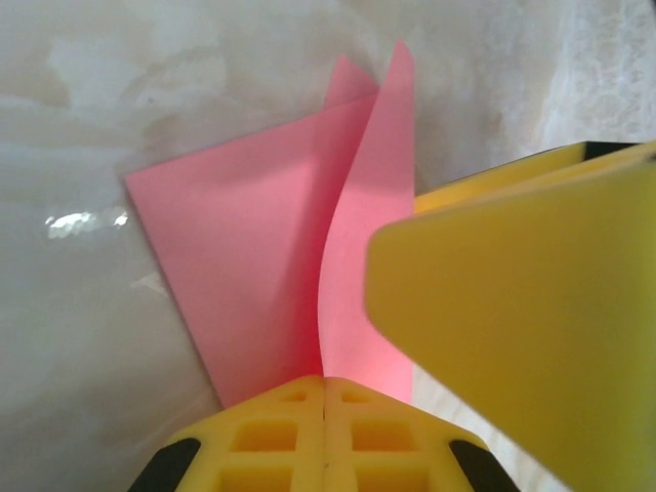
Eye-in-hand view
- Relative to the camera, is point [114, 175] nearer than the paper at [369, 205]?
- Yes
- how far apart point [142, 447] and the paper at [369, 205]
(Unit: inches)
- Approx. 3.0 inches
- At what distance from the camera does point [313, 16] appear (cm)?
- Approx. 9.4 centimetres
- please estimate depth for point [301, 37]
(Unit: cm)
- Approx. 9.3 centimetres
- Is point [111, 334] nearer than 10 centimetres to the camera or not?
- Yes
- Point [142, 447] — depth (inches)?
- Approx. 3.0 inches
